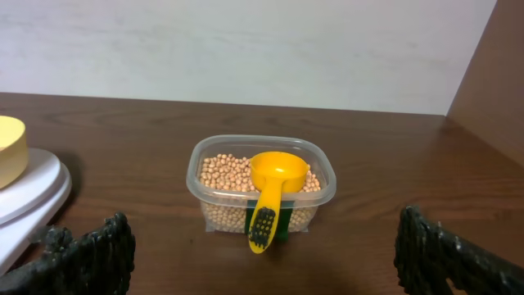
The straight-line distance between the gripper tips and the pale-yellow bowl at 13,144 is 306 mm.
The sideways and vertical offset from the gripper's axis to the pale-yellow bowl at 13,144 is 251 mm to the left and 38 mm down.
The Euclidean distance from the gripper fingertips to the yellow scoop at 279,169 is 215 mm.
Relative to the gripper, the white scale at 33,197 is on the left.
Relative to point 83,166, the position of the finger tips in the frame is lower.
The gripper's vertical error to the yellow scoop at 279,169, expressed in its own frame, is 81 mm down.
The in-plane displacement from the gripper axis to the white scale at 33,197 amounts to 237 mm to the left and 92 mm down.
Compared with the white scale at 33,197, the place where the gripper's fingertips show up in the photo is lower.
